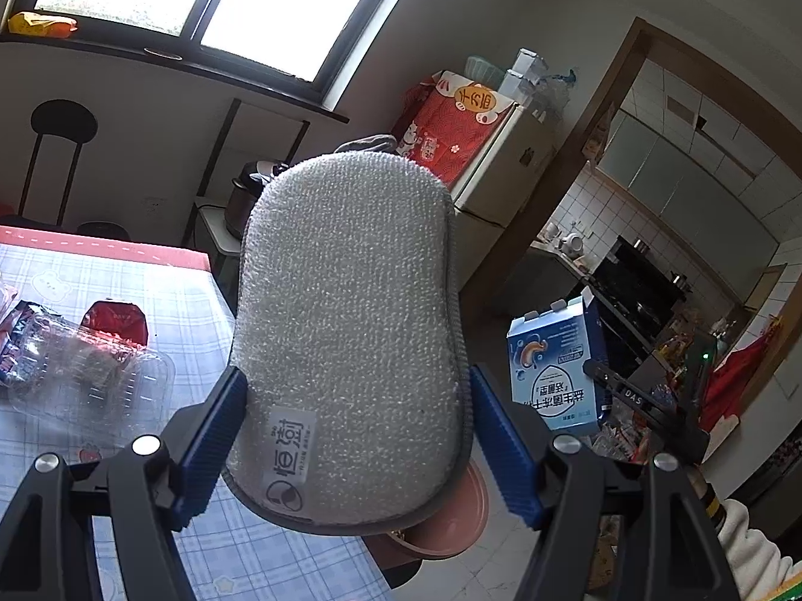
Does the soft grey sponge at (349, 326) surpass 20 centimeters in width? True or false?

False.

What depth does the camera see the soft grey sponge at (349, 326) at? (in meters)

0.107 meters.

